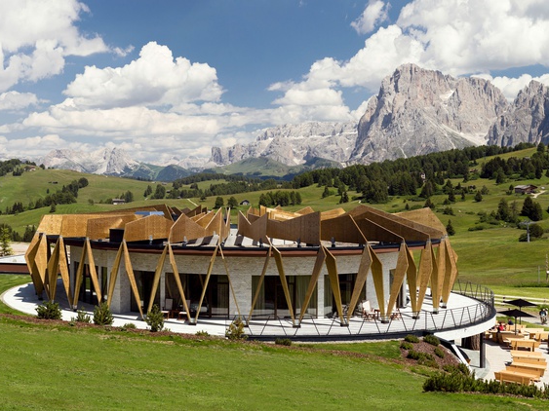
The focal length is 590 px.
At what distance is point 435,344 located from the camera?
36793mm

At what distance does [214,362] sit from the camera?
84.0 feet

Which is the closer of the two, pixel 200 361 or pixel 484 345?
pixel 200 361

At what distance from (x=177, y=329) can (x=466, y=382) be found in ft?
63.2

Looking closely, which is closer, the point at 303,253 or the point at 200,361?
the point at 200,361

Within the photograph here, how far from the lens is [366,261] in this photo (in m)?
39.6

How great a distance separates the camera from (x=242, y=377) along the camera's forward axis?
23375 millimetres

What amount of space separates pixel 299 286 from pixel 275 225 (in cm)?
687

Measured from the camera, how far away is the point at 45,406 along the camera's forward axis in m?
15.9

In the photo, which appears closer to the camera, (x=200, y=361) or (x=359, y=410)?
(x=359, y=410)

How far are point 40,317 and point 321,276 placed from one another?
18.7 m

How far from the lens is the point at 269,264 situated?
40405 mm

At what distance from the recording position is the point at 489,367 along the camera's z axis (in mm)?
37943

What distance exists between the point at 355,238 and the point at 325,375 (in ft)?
67.0

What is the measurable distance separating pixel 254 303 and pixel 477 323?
15.6 m

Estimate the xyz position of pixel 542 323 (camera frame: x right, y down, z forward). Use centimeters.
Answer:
(2669, 1181, 5852)

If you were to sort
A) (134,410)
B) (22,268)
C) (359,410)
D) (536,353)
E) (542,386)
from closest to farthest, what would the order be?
(134,410) → (359,410) → (542,386) → (536,353) → (22,268)

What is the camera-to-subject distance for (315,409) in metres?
19.2

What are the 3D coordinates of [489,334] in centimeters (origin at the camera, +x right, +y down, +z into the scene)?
(1677, 1012, 4597)

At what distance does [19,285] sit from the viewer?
5666cm

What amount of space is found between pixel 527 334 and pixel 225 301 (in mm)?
23909

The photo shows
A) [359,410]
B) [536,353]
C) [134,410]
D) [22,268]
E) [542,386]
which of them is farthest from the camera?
[22,268]

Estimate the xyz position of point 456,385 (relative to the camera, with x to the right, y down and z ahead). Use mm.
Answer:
(7451, 7361, 24032)
